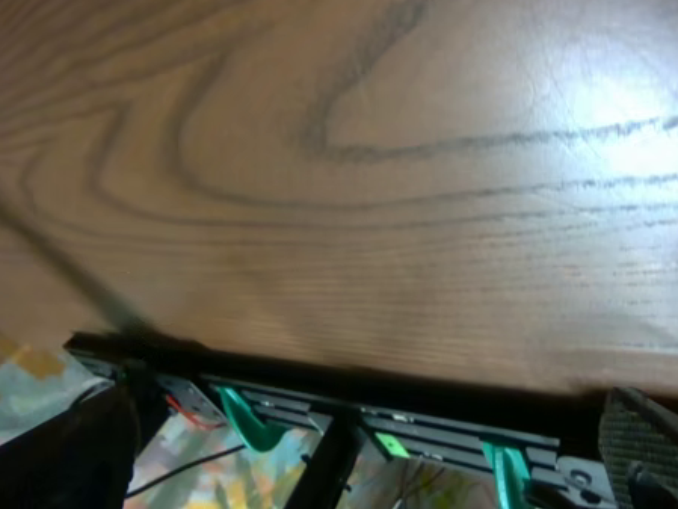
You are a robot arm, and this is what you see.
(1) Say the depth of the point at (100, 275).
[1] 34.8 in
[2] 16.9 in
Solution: [2] 16.9 in
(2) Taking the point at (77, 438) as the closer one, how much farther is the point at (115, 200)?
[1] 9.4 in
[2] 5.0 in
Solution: [1] 9.4 in
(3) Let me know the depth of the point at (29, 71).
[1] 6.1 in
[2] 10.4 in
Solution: [2] 10.4 in
